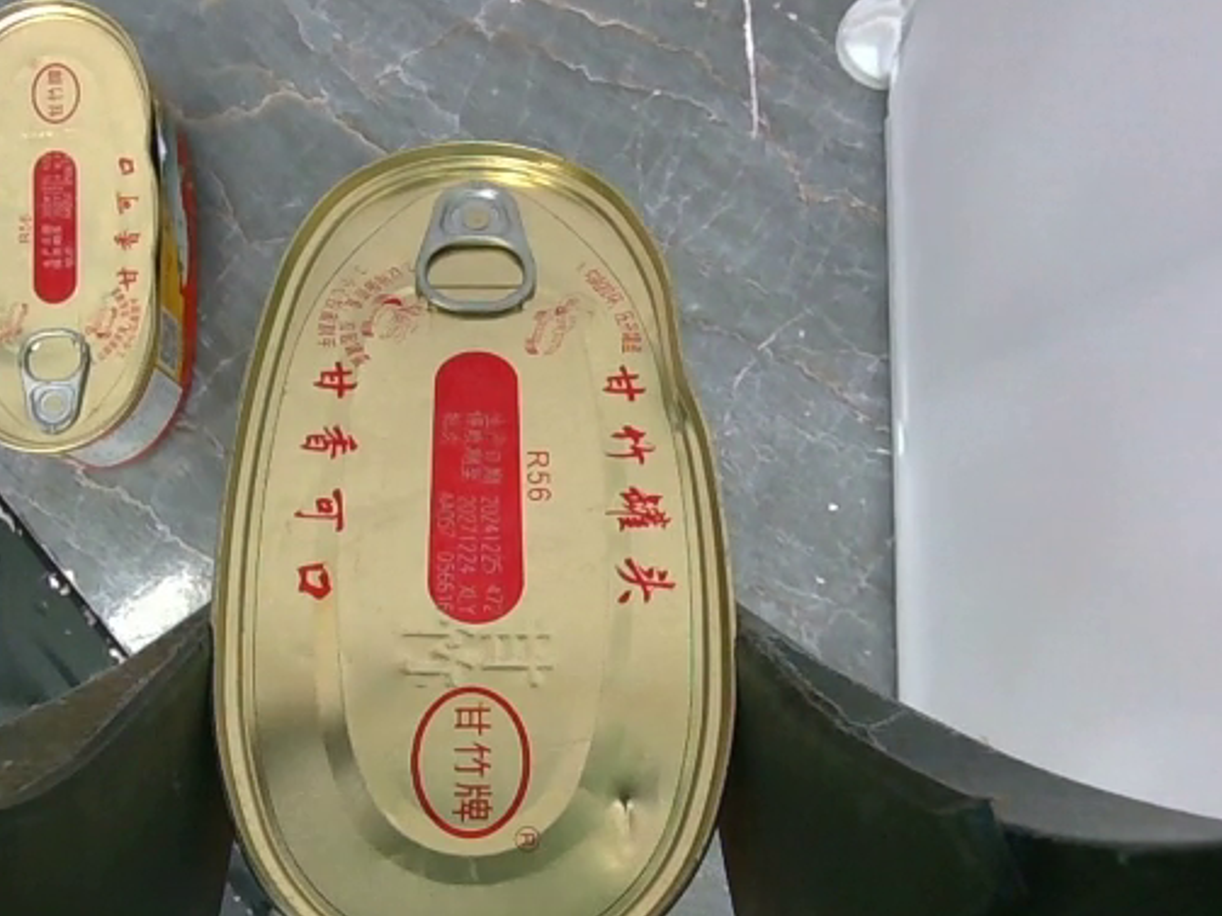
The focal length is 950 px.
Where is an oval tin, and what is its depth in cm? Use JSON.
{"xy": [470, 577], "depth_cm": 13.3}
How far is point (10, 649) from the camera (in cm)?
31.9
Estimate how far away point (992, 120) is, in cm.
26.9
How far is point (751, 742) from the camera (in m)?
0.12
